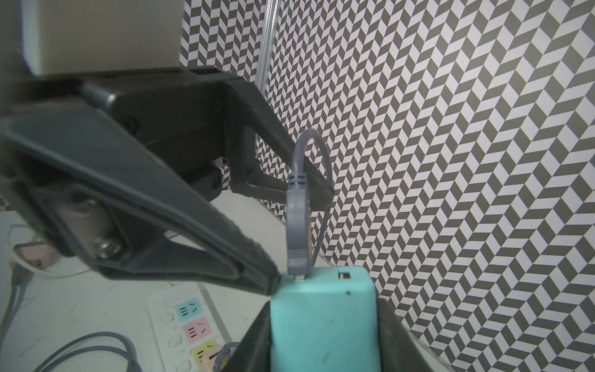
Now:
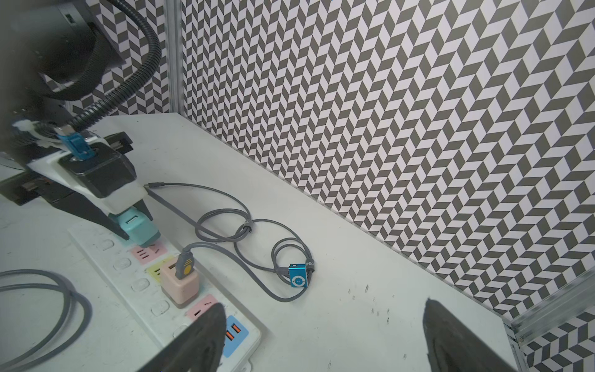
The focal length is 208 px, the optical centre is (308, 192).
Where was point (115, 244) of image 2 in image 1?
[174, 318]
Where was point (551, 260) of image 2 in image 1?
out of view
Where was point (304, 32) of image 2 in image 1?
[354, 135]
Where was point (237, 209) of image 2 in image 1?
hidden
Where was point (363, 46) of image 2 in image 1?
[410, 151]
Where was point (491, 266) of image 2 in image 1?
out of view
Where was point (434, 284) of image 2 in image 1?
out of view
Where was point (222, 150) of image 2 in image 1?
[273, 222]
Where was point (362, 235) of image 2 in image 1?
hidden
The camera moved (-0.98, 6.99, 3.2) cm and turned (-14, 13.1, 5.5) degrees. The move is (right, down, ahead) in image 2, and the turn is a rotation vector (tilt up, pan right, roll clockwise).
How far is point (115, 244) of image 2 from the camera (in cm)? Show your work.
In image 1: (174, 318)
Lens distortion: small, but non-square pixels can throw off triangulation
Estimated depth ≈ 30.6 cm
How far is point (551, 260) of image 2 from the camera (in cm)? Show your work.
In image 1: out of view, so can't triangulate
Estimated depth ≈ 41.3 cm
